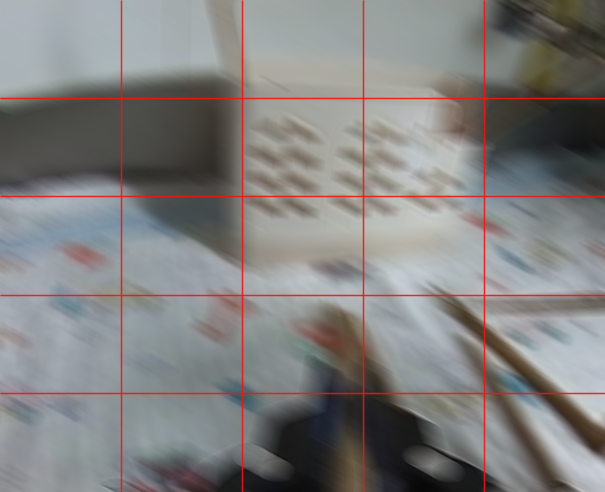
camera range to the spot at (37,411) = 0.21 m
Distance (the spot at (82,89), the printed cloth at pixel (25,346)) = 0.23 m
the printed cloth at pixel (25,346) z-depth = 0.25 m
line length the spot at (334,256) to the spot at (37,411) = 0.24 m
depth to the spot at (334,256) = 0.35 m
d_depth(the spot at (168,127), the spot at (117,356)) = 0.13 m
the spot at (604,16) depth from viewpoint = 0.48 m
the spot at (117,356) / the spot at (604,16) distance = 0.74 m
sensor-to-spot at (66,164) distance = 0.37 m
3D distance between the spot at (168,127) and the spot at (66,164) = 0.10 m
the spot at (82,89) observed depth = 0.35 m
